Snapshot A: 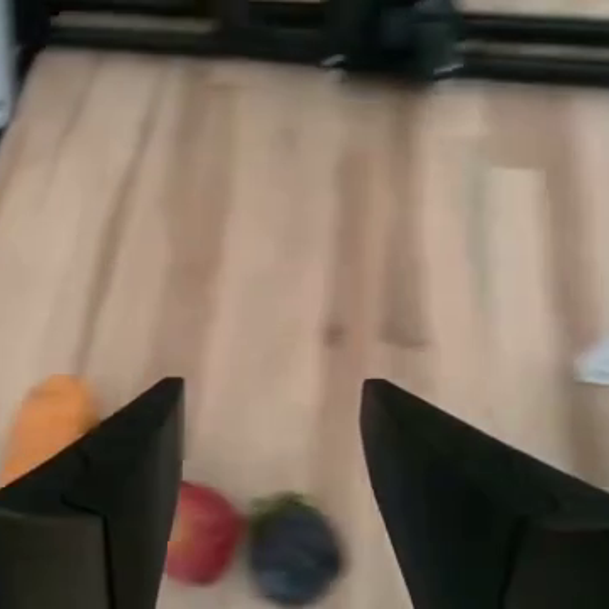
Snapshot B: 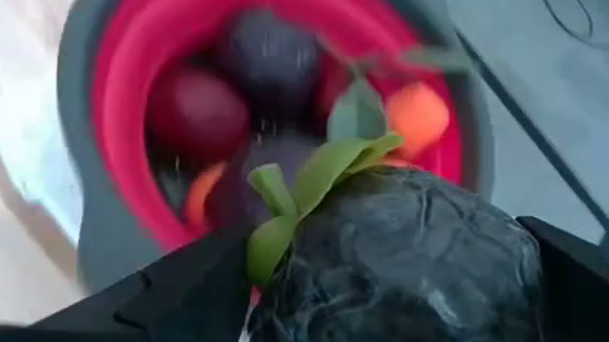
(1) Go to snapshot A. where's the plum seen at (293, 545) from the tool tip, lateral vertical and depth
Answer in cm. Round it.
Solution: right 3cm, down 19cm, forward 15cm
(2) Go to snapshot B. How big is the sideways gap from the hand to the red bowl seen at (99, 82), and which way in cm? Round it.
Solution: left 11cm
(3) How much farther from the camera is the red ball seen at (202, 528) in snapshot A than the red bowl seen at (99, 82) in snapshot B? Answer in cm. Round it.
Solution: 15cm
